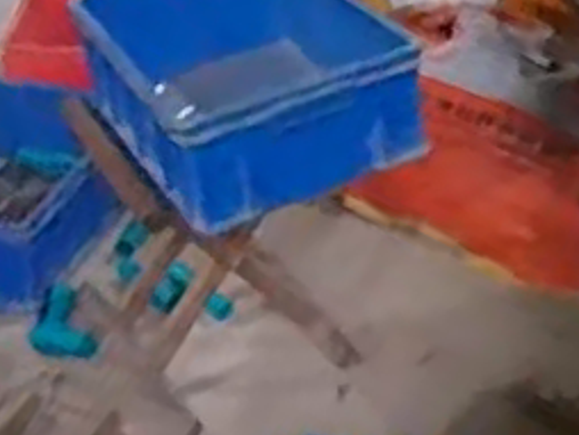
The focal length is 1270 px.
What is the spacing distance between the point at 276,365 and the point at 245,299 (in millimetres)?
177

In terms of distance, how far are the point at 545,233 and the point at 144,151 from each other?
21.62 inches

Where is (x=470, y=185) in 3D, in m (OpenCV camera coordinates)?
(0.241, -0.042, 1.683)

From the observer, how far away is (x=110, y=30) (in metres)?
1.47

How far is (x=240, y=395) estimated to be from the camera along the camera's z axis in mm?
1591

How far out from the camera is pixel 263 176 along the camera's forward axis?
1.32 metres

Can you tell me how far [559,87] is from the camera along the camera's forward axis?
1.69 meters

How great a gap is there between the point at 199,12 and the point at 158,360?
0.43 meters

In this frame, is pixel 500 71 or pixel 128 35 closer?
pixel 128 35

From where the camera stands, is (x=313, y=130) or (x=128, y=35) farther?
(x=128, y=35)

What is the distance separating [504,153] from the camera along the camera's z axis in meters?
1.70

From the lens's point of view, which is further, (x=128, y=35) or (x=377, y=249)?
(x=377, y=249)

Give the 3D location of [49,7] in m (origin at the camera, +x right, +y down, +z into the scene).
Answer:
(-0.397, -0.347, 2.122)

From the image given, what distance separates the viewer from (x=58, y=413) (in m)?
1.49

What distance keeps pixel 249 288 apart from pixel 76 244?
0.24 metres

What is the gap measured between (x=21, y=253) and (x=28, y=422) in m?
0.30

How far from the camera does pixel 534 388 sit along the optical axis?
1.49 m

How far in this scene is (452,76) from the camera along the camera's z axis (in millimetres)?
1752

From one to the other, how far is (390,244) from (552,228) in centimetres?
22.3

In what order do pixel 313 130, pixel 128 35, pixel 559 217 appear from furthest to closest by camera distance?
1. pixel 559 217
2. pixel 128 35
3. pixel 313 130

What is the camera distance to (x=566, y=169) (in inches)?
67.43

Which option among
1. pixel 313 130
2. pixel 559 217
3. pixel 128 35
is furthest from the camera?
pixel 559 217

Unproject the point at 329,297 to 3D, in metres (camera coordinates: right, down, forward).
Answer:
(0.056, 0.110, 1.767)
